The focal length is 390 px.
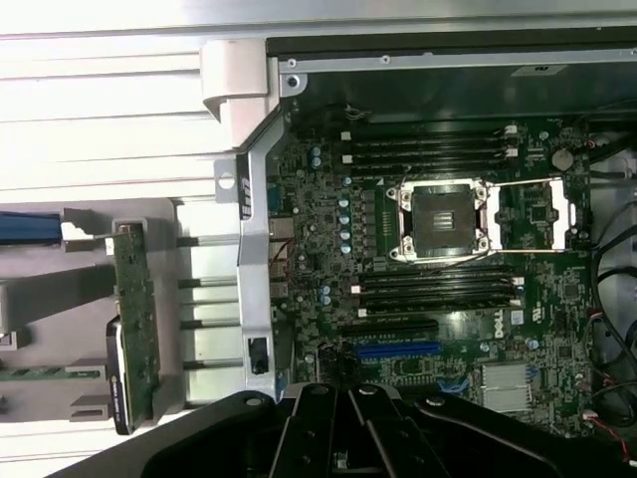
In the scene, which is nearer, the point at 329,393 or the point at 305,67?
the point at 329,393

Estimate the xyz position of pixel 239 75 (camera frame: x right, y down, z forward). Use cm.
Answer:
(-4.1, -8.8, 20.3)

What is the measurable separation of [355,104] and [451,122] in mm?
113

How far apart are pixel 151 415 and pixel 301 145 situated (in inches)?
10.50

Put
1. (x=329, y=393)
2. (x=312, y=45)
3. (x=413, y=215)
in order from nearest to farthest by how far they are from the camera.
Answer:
(x=329, y=393)
(x=312, y=45)
(x=413, y=215)

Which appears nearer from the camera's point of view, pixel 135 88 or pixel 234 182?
pixel 234 182

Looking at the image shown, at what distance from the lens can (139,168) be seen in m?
0.369

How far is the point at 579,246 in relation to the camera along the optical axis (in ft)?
1.190

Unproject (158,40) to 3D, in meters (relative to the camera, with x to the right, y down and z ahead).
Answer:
(-0.149, -0.191, 0.364)

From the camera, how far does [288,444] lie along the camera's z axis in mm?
80

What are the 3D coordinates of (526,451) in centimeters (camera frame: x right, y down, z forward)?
(4.3, 4.3, 8.1)

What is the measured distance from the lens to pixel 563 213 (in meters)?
0.312

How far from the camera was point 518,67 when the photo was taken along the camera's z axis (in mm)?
217

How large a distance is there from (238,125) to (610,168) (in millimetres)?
370

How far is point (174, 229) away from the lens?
1.212 ft

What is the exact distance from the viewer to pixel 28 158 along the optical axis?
14.44 inches

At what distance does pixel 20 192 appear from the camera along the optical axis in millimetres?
368

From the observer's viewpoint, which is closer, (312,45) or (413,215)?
(312,45)

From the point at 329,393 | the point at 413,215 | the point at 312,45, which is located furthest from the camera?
the point at 413,215

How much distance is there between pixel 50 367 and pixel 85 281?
0.338 ft

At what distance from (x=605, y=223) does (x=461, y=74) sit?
0.251m

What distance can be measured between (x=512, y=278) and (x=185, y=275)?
0.987 ft

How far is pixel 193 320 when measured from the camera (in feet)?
1.230
